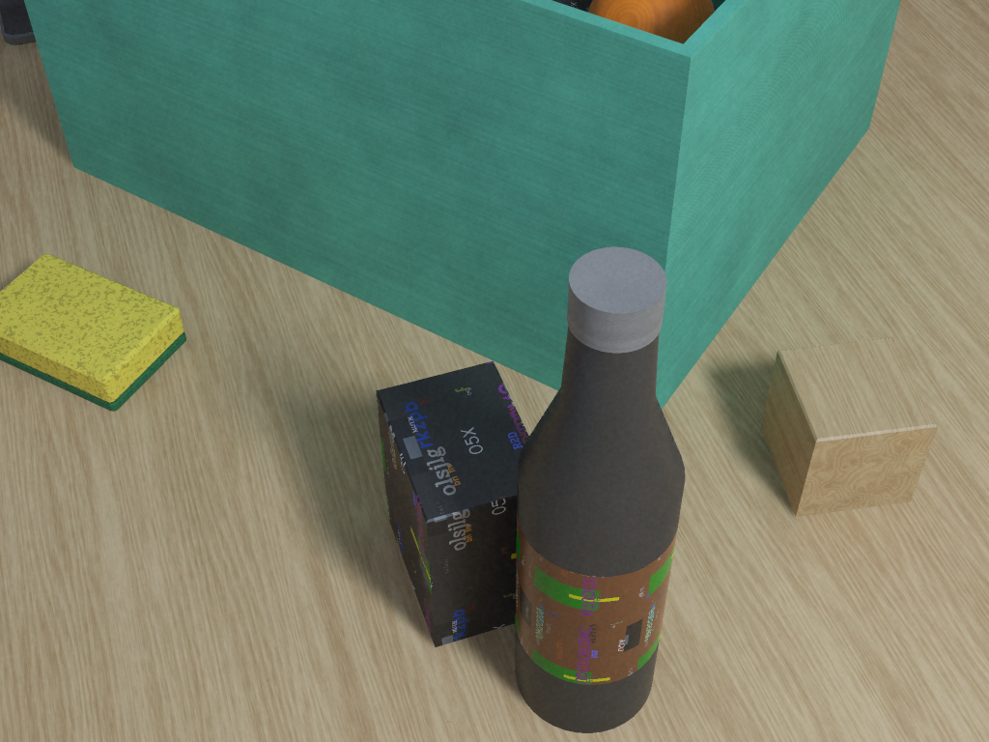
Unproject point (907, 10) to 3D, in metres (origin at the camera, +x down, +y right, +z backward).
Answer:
(-0.255, 0.292, -0.932)

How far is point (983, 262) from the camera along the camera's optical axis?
2.463 ft

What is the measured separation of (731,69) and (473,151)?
124 mm

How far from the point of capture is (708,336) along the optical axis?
0.70 metres

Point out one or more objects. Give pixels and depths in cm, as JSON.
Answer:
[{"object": "box", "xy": [455, 496], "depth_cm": 52.1}, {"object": "sponge", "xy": [85, 331], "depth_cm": 68.1}]

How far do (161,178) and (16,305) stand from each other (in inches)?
4.77

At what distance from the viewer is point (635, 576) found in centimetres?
47.2

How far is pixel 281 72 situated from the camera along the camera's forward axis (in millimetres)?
646

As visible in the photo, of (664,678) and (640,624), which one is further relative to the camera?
(664,678)

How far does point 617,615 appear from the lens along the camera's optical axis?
48.8 centimetres

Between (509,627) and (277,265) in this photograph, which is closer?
(509,627)

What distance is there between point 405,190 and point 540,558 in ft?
0.80

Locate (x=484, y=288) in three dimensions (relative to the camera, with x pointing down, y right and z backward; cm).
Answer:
(-4.2, -0.5, -66.5)

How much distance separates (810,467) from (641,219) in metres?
0.14

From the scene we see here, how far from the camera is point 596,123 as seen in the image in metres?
0.55

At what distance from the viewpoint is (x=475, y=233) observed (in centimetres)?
64.1

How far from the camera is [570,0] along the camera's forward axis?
2.208 ft

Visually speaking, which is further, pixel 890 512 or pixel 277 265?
pixel 277 265
